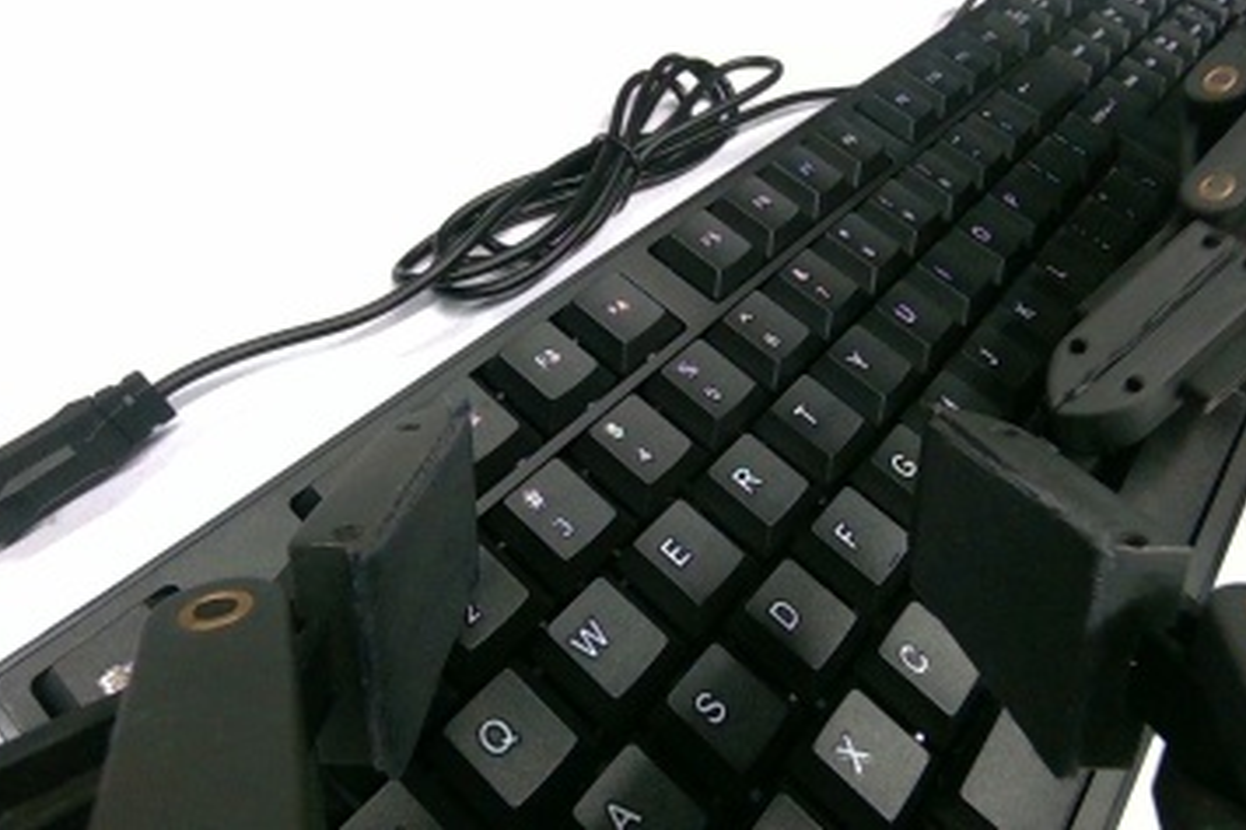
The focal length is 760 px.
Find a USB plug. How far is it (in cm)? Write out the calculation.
Pixel: (26, 478)
Edge pixels: (2, 449), (40, 516)
Size in the image = √((40 - 2)² + (516 - 449)²) = 77 px
Physical size ≈ 1.2 cm
Distance from the camera = focal length × physical size / size in the image = 760 × 1.2 / 77 = 11.8 cm
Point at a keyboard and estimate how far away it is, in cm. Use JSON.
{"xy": [708, 674], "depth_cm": 10.8}
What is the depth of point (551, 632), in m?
0.108
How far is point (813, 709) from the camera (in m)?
0.111
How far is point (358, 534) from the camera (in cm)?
6.6
